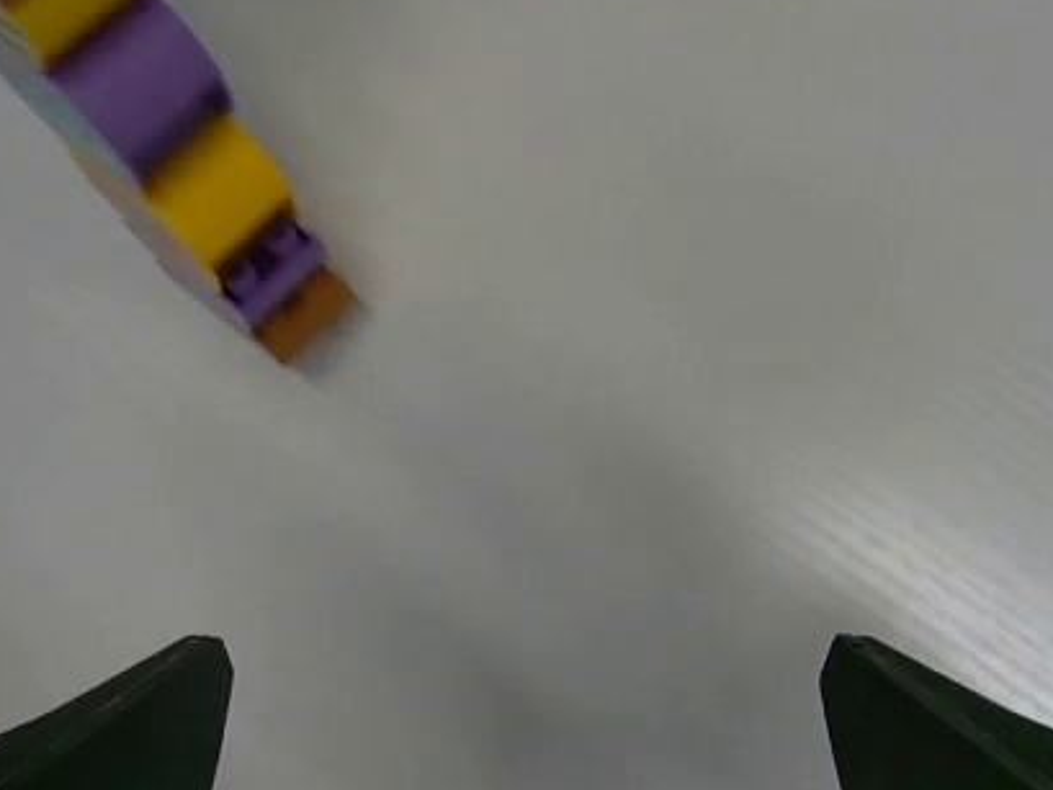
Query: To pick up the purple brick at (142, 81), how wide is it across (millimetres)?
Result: 31
